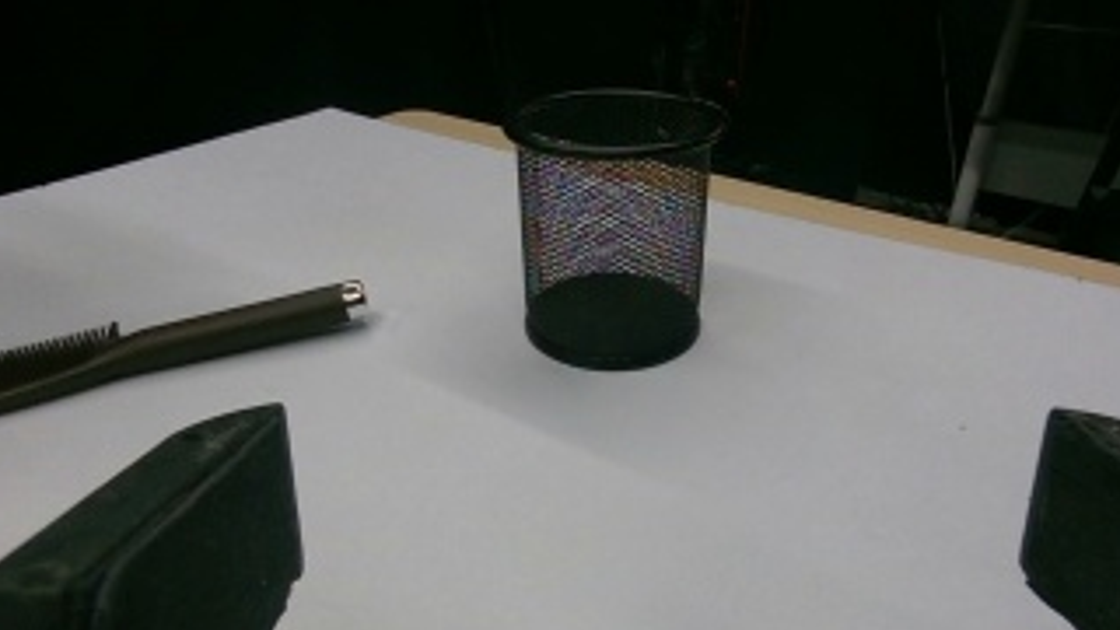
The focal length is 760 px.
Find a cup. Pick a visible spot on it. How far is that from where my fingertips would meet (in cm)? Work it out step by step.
Where the fingertips would meet: pixel (650, 428), depth ≈ 11.2 cm
Cup: pixel (614, 229), depth ≈ 29.6 cm
Forward = object depth - fingertip depth = 29.6 - 11.2 = 18.4 cm
Right of the fingertips ≈ 0.1 cm
Down from the fingertips ≈ -6.6 cm
Total distance = √(forward² + right² + down²) = √(18.4² + 0.1² + (-6.6)²) = 19.5 cm
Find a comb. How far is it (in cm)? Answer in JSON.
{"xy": [75, 358], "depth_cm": 32.3}
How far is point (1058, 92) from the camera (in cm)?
140.0
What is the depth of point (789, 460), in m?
0.285
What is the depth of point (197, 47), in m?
1.268
